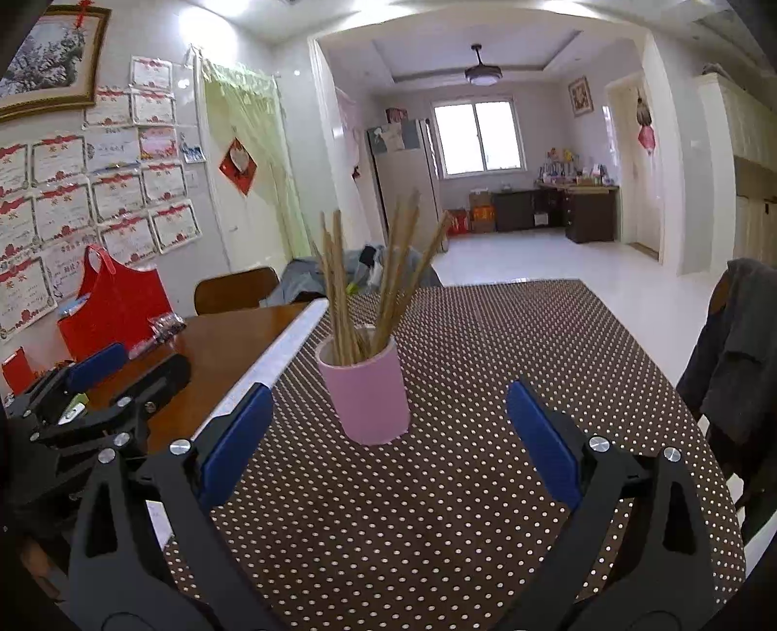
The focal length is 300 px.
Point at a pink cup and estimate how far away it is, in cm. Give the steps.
Position in the image: (368, 393)
Edge pixels: (330, 396), (403, 381)
Apparent size = √((403 - 330)² + (396 - 381)²) = 75 px
True size ≈ 7.1 cm
Depth = focal length · true size / apparent size = 300 · 7.1 / 75 = 28.4 cm
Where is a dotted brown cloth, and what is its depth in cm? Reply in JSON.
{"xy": [430, 529], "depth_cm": 19.0}
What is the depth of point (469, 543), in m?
0.170
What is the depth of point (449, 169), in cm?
384.9
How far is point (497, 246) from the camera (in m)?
3.302
